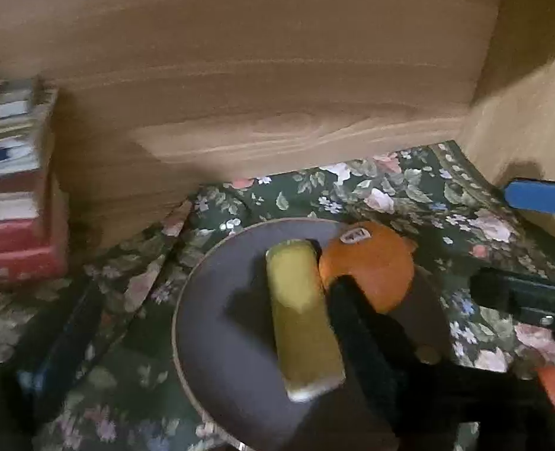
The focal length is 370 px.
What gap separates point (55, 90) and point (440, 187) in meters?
0.420

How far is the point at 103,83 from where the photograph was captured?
248 mm

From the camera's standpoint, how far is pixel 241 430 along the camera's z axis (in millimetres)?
182

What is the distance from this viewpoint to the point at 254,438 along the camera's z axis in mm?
181

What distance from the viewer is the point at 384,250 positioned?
23.7 cm

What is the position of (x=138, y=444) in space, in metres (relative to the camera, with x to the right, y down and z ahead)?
(-0.075, 0.134, 0.178)

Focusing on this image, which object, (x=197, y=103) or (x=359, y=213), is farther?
(x=359, y=213)

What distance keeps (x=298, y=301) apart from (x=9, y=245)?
0.197 m

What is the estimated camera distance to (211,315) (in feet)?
0.778

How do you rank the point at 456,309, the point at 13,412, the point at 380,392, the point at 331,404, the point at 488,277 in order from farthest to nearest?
1. the point at 456,309
2. the point at 331,404
3. the point at 488,277
4. the point at 380,392
5. the point at 13,412

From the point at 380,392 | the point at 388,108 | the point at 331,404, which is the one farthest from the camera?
the point at 388,108

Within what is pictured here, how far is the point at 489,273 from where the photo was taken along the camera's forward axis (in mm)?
130

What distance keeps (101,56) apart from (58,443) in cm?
27.6

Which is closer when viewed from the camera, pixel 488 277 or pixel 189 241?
pixel 488 277

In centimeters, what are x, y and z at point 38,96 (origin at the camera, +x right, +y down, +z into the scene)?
(-17.3, -9.3, 21.2)

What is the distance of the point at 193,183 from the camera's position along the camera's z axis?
352 millimetres

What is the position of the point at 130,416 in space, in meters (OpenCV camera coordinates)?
(-0.084, 0.121, 0.188)

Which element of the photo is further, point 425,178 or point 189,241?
point 425,178

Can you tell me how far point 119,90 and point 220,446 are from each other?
0.883ft

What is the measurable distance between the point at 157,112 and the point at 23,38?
0.130 metres

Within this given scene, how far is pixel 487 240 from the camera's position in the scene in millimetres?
342

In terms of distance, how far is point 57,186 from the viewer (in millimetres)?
271

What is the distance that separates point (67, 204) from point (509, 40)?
0.540m
